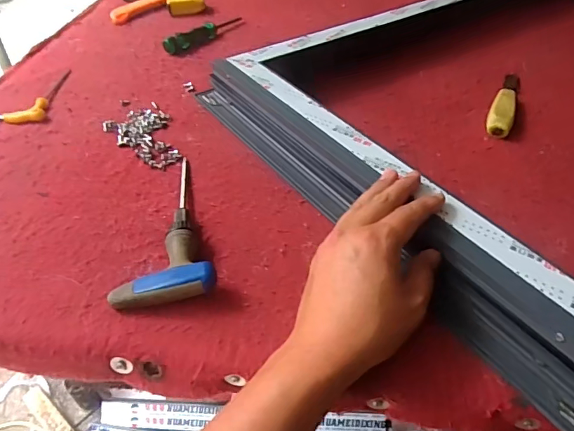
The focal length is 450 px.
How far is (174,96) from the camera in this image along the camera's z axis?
0.648m

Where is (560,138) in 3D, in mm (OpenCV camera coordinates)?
(363, -102, 591)

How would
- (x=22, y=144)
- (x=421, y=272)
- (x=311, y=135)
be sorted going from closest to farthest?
(x=421, y=272) → (x=311, y=135) → (x=22, y=144)

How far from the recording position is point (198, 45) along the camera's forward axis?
2.500 ft

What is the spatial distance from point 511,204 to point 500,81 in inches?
11.37

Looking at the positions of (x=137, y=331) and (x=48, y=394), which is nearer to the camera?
(x=137, y=331)

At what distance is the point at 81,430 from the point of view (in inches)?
42.43

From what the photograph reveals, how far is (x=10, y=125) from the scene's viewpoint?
0.586 meters

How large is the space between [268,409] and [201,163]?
32.4cm

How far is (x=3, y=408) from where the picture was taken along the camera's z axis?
44.73 inches

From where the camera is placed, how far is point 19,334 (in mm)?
372

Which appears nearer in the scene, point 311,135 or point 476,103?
point 311,135

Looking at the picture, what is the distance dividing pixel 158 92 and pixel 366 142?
349 mm

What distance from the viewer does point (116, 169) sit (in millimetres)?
522

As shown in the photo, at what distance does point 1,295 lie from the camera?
1.294 ft

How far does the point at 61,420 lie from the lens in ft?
3.525

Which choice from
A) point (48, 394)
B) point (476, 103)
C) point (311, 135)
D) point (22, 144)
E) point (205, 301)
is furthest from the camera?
point (48, 394)

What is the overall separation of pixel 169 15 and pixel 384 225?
72.0cm

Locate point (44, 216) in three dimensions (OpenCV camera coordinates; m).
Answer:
(-0.254, 0.001, 0.467)

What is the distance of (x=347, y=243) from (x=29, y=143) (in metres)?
0.444

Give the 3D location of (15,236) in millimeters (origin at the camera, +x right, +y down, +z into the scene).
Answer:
(-268, 21, 439)

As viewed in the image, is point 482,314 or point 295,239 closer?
point 482,314

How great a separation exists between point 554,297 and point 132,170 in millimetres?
438
